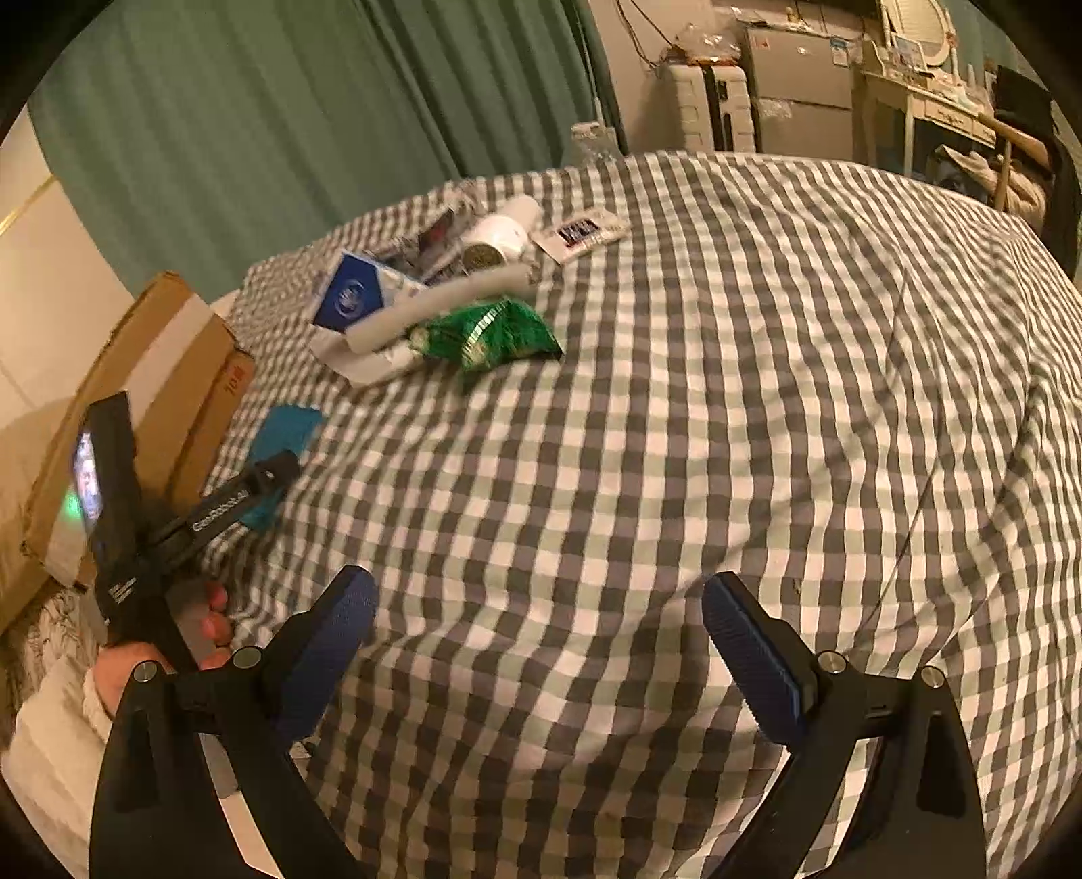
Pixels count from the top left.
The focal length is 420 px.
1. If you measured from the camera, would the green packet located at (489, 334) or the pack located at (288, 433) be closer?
the green packet
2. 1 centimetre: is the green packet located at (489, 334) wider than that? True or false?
true
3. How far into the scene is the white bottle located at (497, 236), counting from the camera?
approximately 25.2 centimetres
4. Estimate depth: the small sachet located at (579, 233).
approximately 27.9 centimetres
